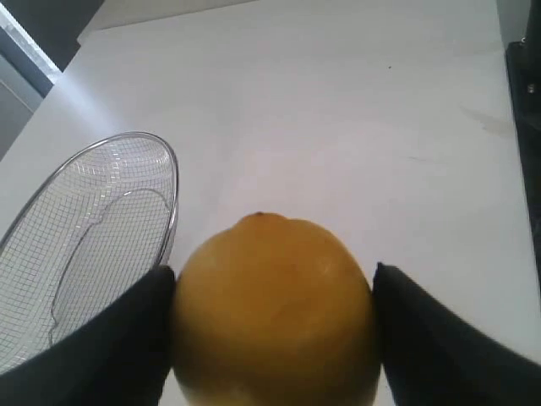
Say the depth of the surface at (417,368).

Around 3 inches

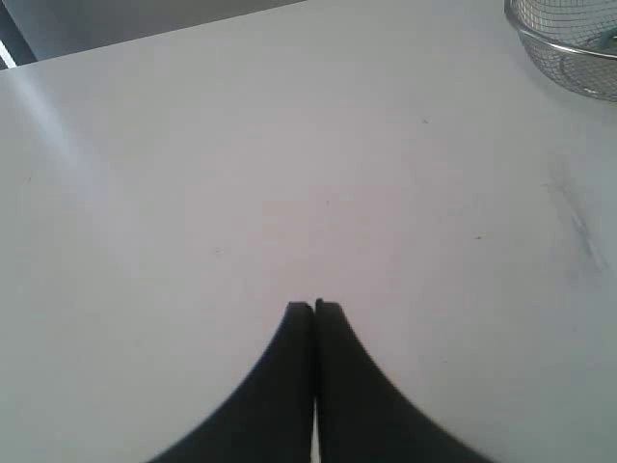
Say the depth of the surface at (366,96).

Around 18 inches

